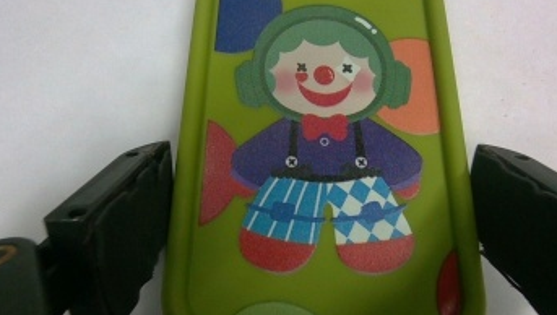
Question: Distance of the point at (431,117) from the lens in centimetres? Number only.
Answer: 8.8

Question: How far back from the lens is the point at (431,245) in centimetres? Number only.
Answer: 8.0

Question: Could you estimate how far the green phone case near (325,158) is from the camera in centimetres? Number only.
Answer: 8.5

